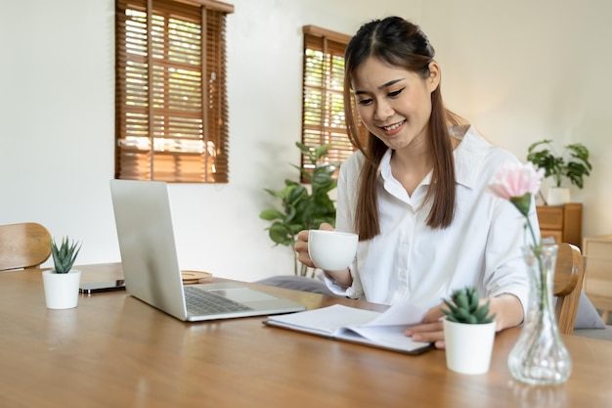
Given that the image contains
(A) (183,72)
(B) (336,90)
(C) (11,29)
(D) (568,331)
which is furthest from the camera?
(B) (336,90)

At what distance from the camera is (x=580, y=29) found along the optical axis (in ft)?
17.8

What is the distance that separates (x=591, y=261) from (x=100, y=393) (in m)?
4.64

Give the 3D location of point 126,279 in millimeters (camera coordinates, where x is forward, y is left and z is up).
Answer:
(1500, 393, -165)

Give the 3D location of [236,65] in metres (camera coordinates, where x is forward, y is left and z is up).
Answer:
(4.61, 0.47, 0.93)

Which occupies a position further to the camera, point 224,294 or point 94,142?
point 94,142

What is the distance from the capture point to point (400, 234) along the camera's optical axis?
5.19 ft

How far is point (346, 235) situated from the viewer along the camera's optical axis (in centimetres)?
124

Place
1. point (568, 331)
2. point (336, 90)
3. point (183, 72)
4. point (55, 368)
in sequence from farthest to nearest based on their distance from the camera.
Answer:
point (336, 90) > point (183, 72) > point (568, 331) > point (55, 368)

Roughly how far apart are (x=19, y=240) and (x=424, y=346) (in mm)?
1519

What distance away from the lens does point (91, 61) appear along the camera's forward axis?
149 inches

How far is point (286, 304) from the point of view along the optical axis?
1.36 meters

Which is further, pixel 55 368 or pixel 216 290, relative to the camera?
pixel 216 290

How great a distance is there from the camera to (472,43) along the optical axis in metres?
6.05

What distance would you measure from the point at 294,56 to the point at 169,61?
1139 mm

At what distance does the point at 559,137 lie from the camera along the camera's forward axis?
5.50 metres

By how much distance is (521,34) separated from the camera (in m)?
5.74

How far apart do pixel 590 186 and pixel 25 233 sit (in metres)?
4.49

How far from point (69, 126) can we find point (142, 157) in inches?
19.4

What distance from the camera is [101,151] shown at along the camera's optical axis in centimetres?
386

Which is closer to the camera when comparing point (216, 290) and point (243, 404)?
point (243, 404)

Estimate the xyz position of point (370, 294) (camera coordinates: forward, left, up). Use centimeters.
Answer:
(163, -15, -21)

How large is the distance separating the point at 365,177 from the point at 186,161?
2815 millimetres
